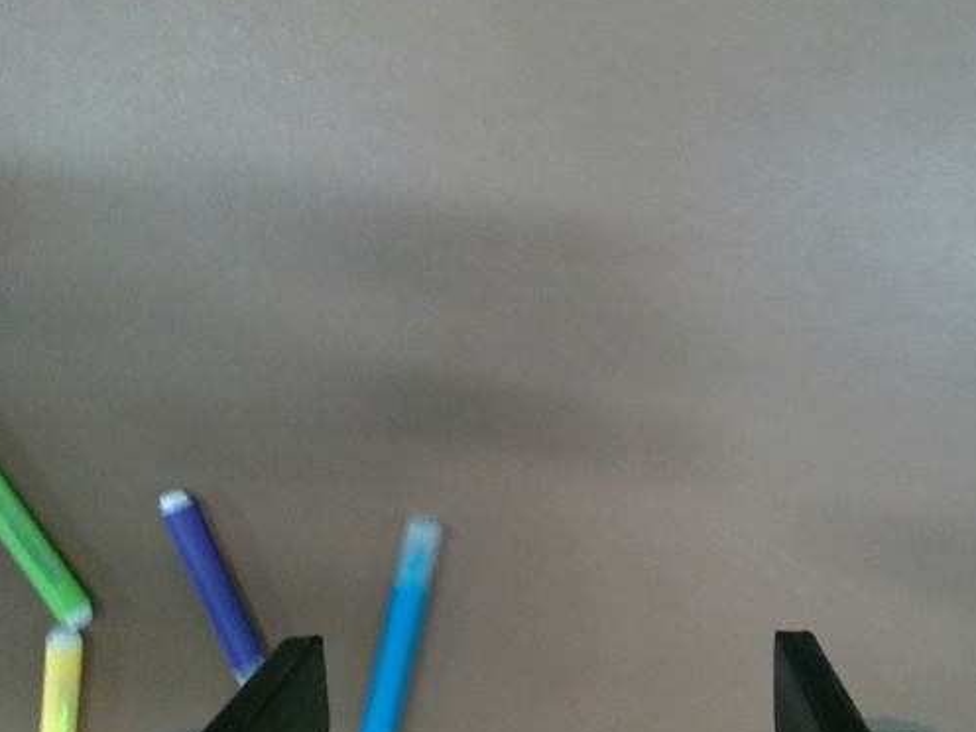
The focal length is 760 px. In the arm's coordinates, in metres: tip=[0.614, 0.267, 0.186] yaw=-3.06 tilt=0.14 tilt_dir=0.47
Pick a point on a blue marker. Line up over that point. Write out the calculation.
Blue marker: pixel (424, 534)
Where the gripper would land: (626, 427)
Offset right in the picture ≈ -0.100 m
Offset up in the picture ≈ -0.055 m
Picture right, in the arm's axes = (cos(yaw), sin(yaw)) = (cos(-3.06), sin(-3.06)) = (-0.997, -0.082)
Picture up, in the arm's axes = (-sin(yaw), cos(yaw)) = (0.082, -0.997)
Move = offset right × picture right + offset up × picture up = -0.100 × (-0.997, -0.082) + (-0.055) × (0.082, -0.997) = (0.095, 0.063) m
Target = tip + move = (0.614, 0.267) + (0.095, 0.063) = (0.709, 0.330) m
Length of the move = √(0.095² + 0.063²) = 0.114 m
Lined up already (within 0.02 m)? 0.114 ≥ 0.02, so no
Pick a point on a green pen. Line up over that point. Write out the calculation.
Green pen: pixel (56, 583)
Where the gripper would land: (626, 427)
Offset right in the picture ≈ -0.298 m
Offset up in the picture ≈ -0.087 m
Picture right, in the arm's axes = (cos(yaw), sin(yaw)) = (cos(-3.06), sin(-3.06)) = (-0.997, -0.082)
Picture up, in the arm's axes = (-sin(yaw), cos(yaw)) = (0.082, -0.997)
Move = offset right × picture right + offset up × picture up = -0.298 × (-0.997, -0.082) + (-0.087) × (0.082, -0.997) = (0.290, 0.111) m
Target = tip + move = (0.614, 0.267) + (0.290, 0.111) = (0.904, 0.378) m
Length of the move = √(0.290² + 0.111²) = 0.311 m
Lined up already (within 0.02 m)? 0.311 ≥ 0.02, so no
